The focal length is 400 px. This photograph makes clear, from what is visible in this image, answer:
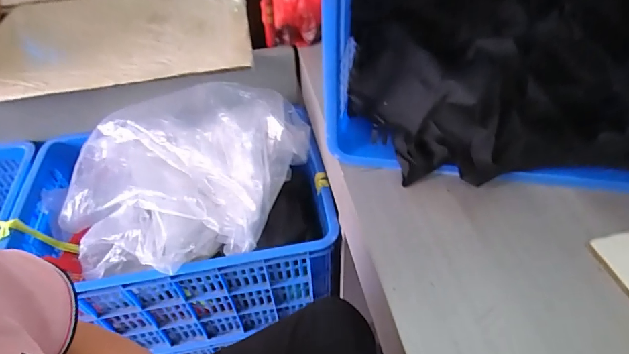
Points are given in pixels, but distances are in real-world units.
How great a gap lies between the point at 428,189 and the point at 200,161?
0.397m

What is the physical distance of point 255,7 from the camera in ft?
3.614

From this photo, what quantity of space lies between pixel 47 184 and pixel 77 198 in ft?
0.669

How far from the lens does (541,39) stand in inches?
21.39

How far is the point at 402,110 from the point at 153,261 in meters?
0.450

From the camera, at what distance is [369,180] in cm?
59.8

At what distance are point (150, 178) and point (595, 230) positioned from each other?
28.70 inches

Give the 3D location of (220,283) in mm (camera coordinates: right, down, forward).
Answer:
(-176, 199, 740)

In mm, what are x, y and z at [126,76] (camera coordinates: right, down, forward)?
(-373, -199, 786)

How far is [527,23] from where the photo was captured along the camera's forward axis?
53.7cm

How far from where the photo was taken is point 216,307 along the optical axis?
801 millimetres

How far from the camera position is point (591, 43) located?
536mm

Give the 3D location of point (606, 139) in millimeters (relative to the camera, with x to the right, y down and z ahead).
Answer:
(364, -46, 494)

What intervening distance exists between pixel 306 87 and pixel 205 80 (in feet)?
0.689

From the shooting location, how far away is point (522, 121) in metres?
0.516

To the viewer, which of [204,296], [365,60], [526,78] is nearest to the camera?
[526,78]

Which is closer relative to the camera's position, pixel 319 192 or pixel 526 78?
pixel 526 78

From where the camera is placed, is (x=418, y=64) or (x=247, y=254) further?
(x=247, y=254)

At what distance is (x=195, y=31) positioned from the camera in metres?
0.893

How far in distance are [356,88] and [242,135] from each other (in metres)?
0.238

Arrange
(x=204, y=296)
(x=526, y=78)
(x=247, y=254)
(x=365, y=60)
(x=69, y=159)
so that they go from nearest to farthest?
(x=526, y=78) < (x=365, y=60) < (x=247, y=254) < (x=204, y=296) < (x=69, y=159)

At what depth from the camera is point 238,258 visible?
0.669 m

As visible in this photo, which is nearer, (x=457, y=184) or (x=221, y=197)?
(x=457, y=184)
